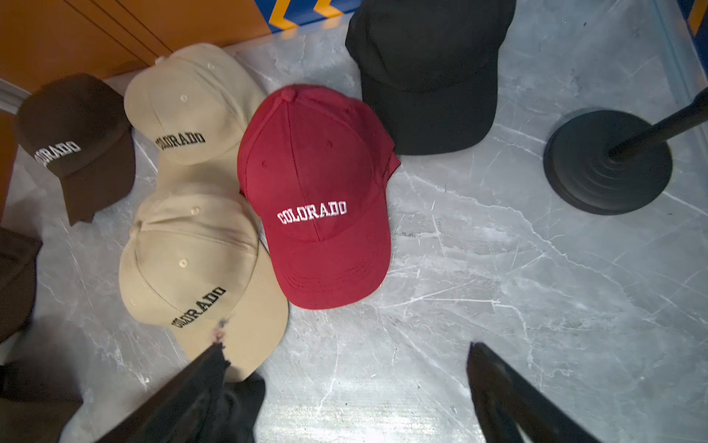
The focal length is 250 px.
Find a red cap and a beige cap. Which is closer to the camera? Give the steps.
Red cap: pixel (318, 162), depth: about 25.3 cm
Beige cap: pixel (197, 280), depth: about 29.6 cm
Compare the depths: 25.3 < 29.6
Answer: red cap
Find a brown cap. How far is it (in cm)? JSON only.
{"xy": [72, 120], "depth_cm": 39.4}
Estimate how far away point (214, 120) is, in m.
0.363
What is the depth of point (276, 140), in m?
0.254
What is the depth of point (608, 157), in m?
0.273
